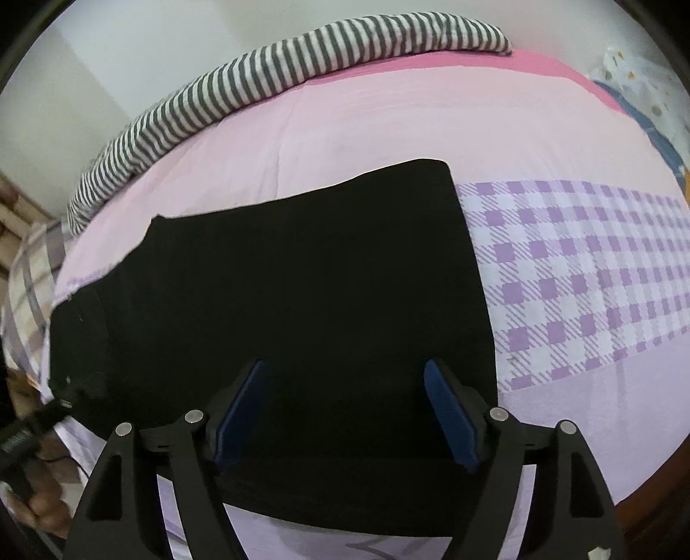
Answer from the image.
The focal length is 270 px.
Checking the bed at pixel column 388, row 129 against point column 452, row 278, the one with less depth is point column 452, row 278.
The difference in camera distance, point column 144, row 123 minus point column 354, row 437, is 6.5 inches.
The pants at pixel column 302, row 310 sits 5.8 inches from the camera.
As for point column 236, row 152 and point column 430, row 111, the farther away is point column 236, row 152.
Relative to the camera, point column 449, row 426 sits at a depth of 3.2 inches.
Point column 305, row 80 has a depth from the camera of 11.9 inches.
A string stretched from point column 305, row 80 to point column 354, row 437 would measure 17.2 inches.
